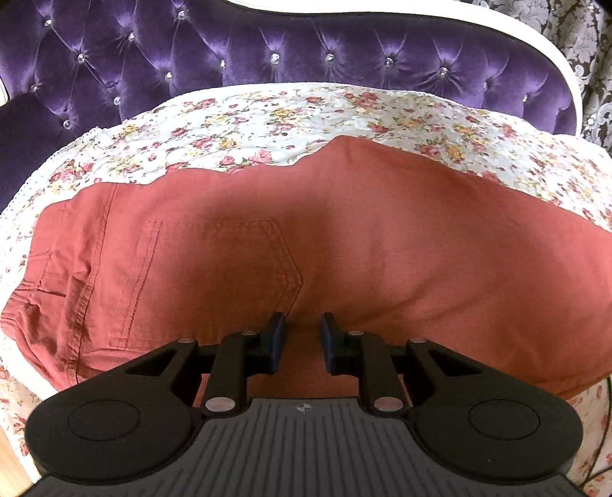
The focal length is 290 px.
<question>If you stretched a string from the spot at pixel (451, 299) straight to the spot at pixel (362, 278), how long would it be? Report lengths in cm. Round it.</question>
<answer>6 centimetres</answer>
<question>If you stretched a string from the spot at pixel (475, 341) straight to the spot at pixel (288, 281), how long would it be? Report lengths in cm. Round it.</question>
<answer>12 centimetres</answer>
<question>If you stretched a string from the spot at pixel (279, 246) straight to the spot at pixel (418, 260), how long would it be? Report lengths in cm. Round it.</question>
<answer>9 centimetres</answer>
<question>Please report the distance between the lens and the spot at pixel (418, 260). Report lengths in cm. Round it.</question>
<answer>17 centimetres</answer>
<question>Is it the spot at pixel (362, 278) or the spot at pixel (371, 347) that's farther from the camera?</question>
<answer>The spot at pixel (362, 278)</answer>
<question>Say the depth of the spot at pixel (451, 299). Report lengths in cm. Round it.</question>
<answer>16 centimetres</answer>
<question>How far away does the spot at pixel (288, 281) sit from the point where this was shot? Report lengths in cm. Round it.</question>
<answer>16 centimetres</answer>
